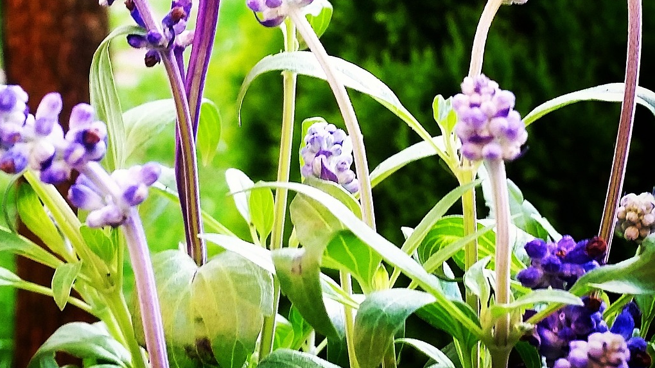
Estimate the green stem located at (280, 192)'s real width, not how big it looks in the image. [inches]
Around 0.1in.
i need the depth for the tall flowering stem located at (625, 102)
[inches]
Around 14.8in.
